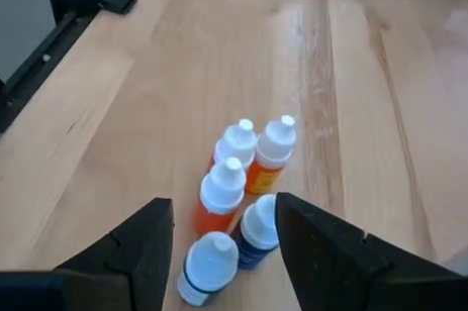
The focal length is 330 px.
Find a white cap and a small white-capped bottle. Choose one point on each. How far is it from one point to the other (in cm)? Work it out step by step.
White cap: at (258, 228), depth: about 12.2 cm
Small white-capped bottle: at (208, 270), depth: about 10.9 cm
Gap across the image: about 2.2 cm
Depth gap = 12.2 - 10.9 = 1.3 cm
Straight-line distance = sqrt(gap across the image^2 + depth gap^2) = sqrt(2.2^2 + 1.3^2) = 2.6 cm
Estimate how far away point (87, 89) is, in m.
0.20
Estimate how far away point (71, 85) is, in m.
0.20
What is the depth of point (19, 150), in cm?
16.6
